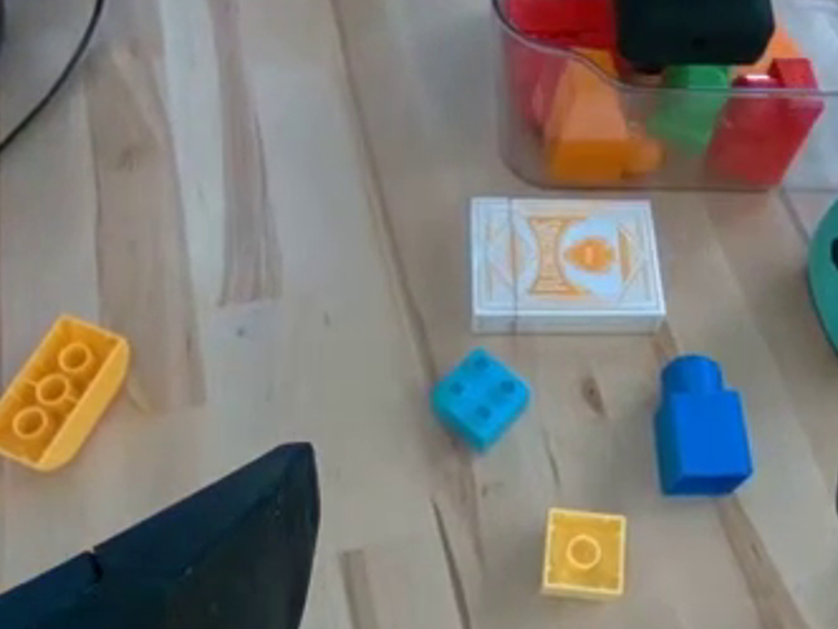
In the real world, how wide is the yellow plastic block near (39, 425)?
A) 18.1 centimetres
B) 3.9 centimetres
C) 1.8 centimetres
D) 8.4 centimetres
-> B
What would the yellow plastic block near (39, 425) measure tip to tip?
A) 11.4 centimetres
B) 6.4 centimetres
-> B
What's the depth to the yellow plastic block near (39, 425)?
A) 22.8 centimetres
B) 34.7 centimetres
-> B
